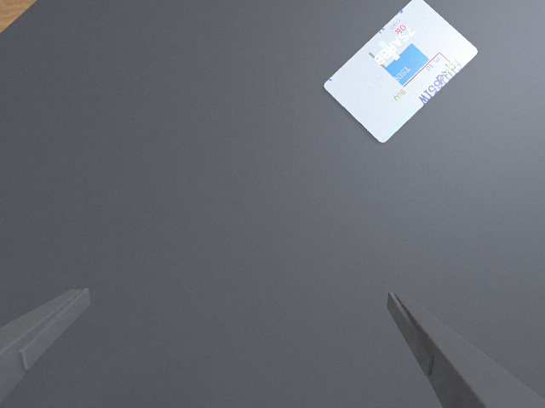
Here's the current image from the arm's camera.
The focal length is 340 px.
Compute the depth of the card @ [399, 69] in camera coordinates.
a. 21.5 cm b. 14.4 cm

a. 21.5 cm

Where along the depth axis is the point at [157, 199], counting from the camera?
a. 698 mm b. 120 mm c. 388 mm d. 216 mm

d. 216 mm

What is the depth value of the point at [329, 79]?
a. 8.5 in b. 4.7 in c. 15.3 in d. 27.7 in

a. 8.5 in

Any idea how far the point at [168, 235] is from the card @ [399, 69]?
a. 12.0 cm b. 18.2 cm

b. 18.2 cm

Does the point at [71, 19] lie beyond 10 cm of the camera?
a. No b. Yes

b. Yes

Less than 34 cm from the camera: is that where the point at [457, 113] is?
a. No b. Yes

b. Yes

